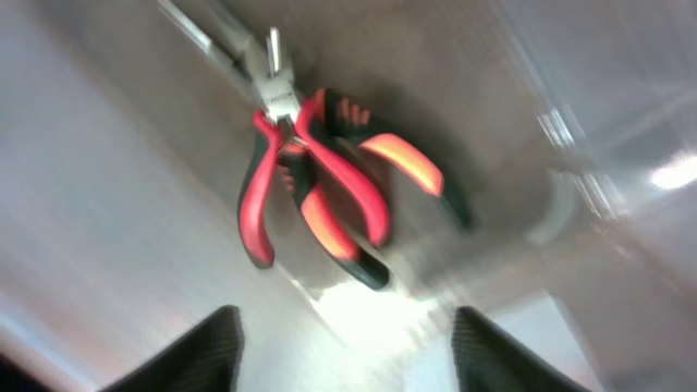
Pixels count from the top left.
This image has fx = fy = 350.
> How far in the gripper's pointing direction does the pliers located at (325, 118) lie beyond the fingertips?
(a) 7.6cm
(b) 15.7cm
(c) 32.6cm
(a) 7.6cm
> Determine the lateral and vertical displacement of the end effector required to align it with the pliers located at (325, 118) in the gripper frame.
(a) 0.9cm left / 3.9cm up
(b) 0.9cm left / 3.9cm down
(a) 0.9cm left / 3.9cm up
